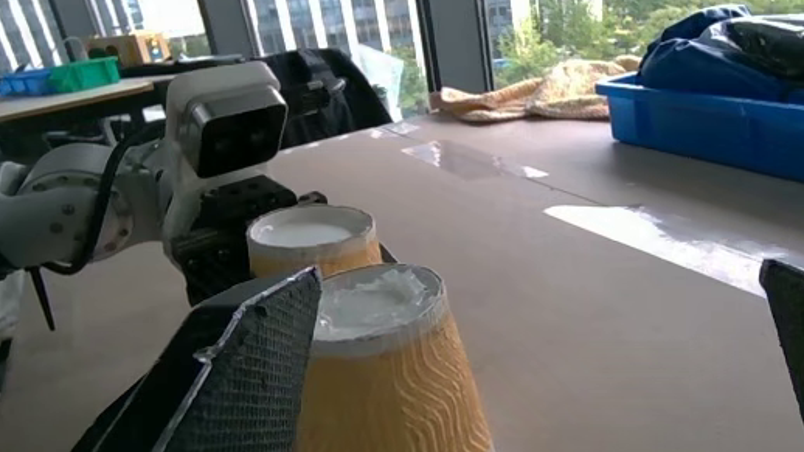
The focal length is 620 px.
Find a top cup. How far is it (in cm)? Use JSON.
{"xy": [332, 238], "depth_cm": 25.9}
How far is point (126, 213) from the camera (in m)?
0.35
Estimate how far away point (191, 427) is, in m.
0.06
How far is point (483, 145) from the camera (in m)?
0.68
